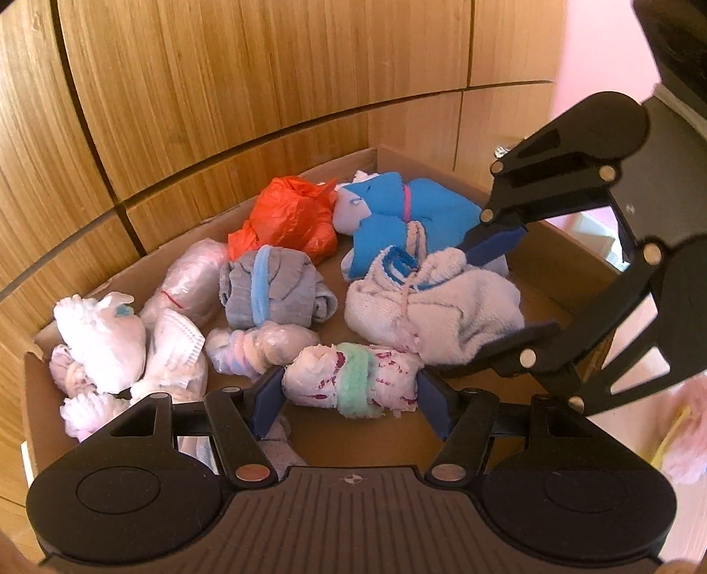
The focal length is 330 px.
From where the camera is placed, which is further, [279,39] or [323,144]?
[323,144]

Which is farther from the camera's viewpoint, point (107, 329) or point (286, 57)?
point (286, 57)

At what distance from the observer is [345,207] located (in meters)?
0.208

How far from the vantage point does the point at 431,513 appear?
4.6 centimetres

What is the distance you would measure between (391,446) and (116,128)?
0.721ft

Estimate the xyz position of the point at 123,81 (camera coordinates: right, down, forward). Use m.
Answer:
(-0.122, -0.110, 0.117)

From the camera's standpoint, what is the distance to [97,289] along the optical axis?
17.1cm

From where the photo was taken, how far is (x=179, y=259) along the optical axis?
182mm

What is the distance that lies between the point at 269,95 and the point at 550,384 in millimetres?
217

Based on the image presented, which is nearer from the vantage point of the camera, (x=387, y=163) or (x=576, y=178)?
(x=576, y=178)

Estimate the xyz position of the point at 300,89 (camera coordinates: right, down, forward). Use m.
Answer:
(-0.036, -0.134, 0.193)

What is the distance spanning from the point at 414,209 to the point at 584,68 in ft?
1.668

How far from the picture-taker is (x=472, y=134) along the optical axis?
0.356 m

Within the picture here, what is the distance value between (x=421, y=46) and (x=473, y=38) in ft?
0.275

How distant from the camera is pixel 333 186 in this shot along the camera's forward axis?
0.717ft

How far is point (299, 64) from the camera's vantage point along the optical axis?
0.179m

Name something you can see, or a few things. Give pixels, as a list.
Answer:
- green band (351, 383)

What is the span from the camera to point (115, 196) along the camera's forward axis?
15.3 cm
